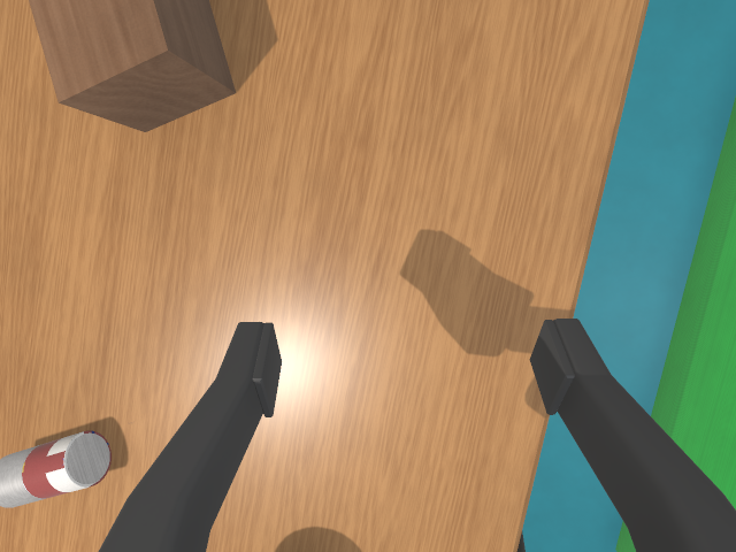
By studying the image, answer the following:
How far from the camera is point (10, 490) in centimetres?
21.7

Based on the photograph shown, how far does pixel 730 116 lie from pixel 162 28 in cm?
88.9

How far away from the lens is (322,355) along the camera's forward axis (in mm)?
203

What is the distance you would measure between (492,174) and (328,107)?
7.5 centimetres

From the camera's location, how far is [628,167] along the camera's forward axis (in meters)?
0.78

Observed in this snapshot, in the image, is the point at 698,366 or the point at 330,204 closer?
the point at 330,204

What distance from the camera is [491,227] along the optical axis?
18.3cm

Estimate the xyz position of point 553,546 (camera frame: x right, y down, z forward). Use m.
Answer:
(0.344, 0.501, 0.846)

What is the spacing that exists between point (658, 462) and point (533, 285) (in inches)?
3.67

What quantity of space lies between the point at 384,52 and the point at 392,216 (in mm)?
67

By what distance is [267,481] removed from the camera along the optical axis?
21.3 centimetres

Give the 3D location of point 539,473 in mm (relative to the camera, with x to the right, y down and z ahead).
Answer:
(317, 364, 843)

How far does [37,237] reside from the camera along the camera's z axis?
0.24 metres

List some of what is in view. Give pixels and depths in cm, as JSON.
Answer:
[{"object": "battery", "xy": [54, 468], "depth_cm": 21.0}]

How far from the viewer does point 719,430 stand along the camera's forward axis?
1.935 feet

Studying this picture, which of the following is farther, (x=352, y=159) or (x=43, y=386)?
(x=43, y=386)

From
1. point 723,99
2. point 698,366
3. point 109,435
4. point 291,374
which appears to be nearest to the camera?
point 291,374

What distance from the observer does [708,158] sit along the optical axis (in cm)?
74.8
